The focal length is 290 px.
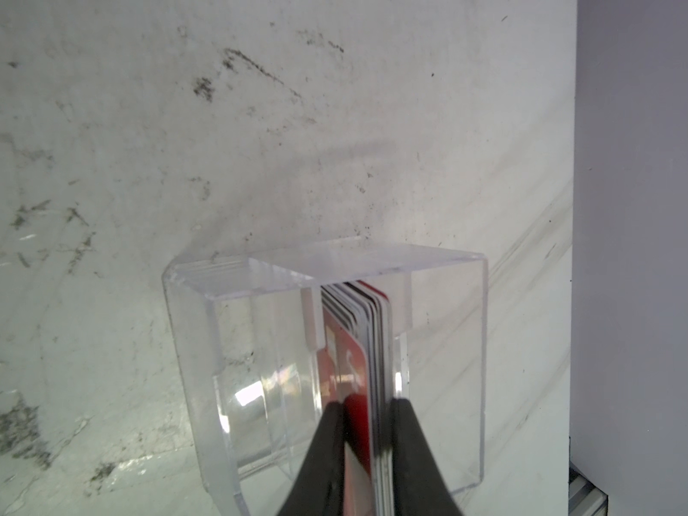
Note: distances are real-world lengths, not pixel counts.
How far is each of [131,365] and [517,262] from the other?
0.791ft

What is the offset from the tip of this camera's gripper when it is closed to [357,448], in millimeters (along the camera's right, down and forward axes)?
(-4, 4, -8)

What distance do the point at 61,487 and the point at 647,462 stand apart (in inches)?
19.28

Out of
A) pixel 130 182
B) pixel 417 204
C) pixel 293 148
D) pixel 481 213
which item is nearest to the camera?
pixel 130 182

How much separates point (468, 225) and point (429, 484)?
0.157 meters

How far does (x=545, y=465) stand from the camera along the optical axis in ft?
0.906

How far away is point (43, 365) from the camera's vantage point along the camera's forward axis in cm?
11.8

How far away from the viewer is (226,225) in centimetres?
13.4

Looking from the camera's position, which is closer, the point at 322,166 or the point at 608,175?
the point at 322,166

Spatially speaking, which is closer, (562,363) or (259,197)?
(259,197)

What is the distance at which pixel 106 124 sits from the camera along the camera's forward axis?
0.371 feet

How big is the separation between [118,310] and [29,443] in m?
0.055

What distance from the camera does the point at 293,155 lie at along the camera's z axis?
140 mm

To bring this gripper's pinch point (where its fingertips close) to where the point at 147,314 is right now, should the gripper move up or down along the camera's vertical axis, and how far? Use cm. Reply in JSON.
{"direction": "up", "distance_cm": 2.7}

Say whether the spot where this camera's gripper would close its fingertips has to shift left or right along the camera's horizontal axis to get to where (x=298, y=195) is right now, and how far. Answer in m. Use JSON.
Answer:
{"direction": "left", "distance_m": 0.029}

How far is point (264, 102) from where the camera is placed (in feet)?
0.430

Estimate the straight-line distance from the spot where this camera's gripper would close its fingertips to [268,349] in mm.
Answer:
66

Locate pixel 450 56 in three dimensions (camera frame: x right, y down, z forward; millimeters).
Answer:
(63, -110, 163)

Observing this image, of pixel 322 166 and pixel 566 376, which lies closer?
pixel 322 166

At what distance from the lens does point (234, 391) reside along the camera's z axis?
0.146m

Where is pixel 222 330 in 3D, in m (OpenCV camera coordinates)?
(-0.056, 0.031, 0.141)

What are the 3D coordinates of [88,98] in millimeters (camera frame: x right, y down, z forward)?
(-91, -53, 110)

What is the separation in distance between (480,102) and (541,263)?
5.13 inches

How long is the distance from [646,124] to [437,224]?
221mm

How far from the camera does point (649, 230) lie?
241 mm

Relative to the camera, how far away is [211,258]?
134 millimetres

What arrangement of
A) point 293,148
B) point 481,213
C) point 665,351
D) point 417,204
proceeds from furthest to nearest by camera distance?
point 665,351 > point 481,213 > point 417,204 > point 293,148
